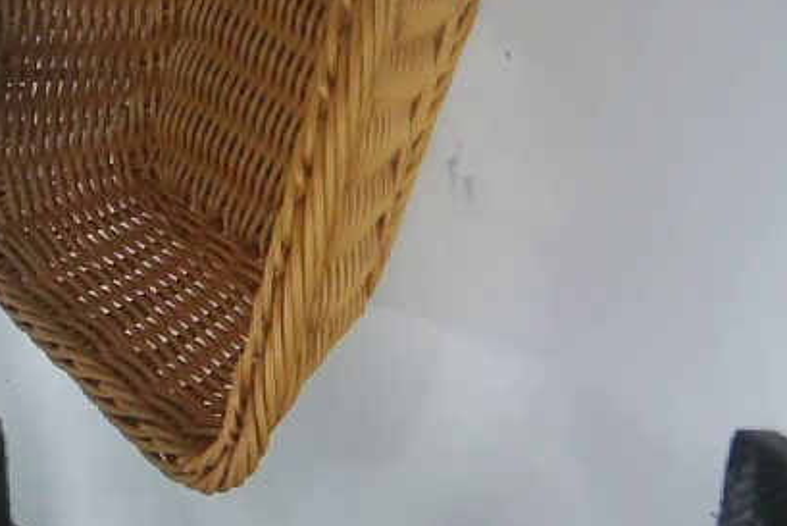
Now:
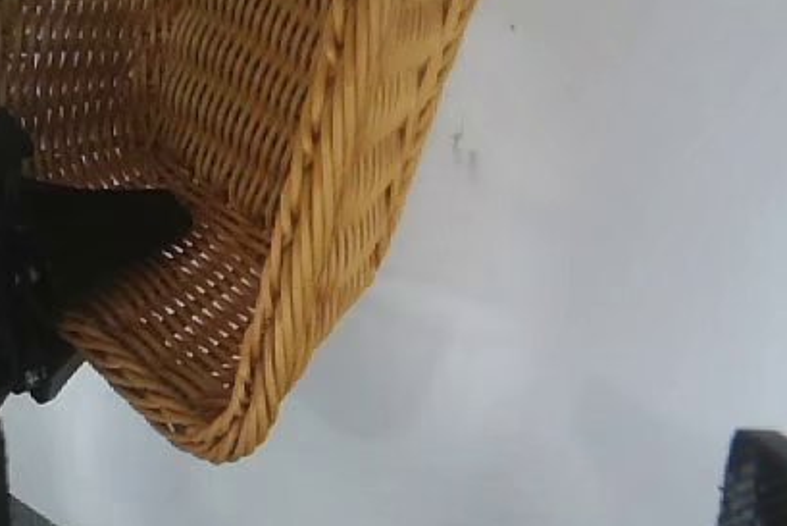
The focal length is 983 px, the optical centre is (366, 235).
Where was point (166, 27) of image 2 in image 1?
[163, 57]
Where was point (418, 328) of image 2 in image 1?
[412, 353]
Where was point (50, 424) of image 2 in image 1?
[43, 446]
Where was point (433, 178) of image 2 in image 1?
[428, 204]
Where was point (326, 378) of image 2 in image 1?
[319, 402]
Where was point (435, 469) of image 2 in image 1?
[428, 494]
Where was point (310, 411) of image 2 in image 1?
[304, 435]
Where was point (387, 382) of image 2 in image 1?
[381, 407]
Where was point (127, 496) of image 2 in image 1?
[119, 519]
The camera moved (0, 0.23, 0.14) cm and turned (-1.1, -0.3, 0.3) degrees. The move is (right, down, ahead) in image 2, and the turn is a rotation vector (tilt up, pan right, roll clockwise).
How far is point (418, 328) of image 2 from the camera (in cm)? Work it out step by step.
Same point in image 1: (412, 353)
Lens distortion: small
Corrected for the turn = (412, 353) rotated by (1.1, 0.3, -0.3) degrees = (418, 334)
Shift in y = 334 - 328 = 6 px, too small to triangulate
Depth by eye ≈ 34.2 cm
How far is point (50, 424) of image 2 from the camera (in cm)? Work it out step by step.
Same point in image 1: (43, 446)
Lens distortion: small
Corrected for the turn = (43, 446) rotated by (1.1, 0.3, -0.3) degrees = (51, 428)
Shift in y = 428 - 424 = 4 px, too small to triangulate
Depth by eye ≈ 51.6 cm
